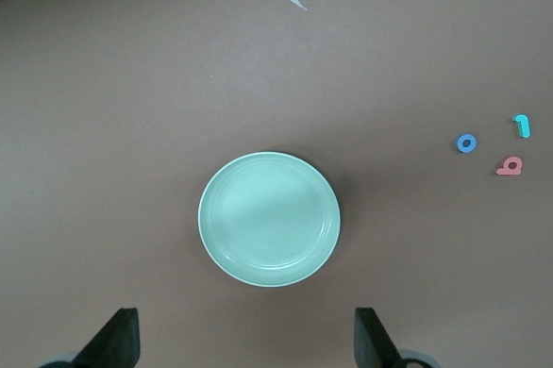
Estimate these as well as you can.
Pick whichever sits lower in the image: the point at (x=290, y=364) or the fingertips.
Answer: The point at (x=290, y=364).
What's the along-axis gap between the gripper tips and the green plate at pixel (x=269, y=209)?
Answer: 0.357 metres forward.
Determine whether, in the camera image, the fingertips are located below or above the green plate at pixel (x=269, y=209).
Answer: Below.
